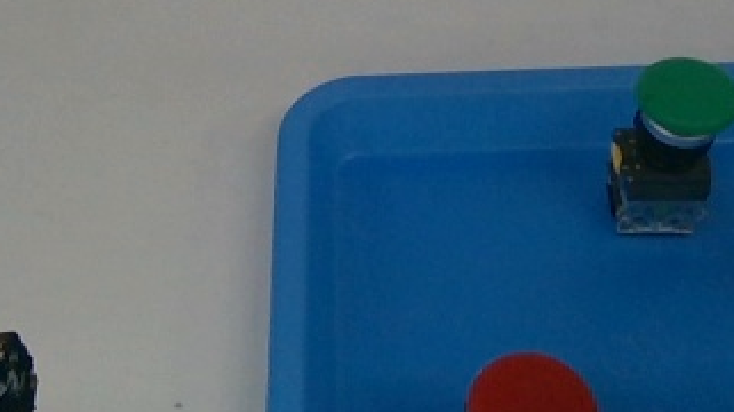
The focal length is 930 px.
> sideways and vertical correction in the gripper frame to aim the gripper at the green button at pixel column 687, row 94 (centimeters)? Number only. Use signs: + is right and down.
[+12.3, +8.3]
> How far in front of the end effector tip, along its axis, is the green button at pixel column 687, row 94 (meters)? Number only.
0.230
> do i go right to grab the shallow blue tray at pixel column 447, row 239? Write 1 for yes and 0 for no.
1
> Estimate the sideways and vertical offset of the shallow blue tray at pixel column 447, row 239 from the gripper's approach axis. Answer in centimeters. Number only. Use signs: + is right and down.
[+4.0, +16.0]
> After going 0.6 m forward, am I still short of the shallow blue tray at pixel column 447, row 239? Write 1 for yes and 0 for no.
0
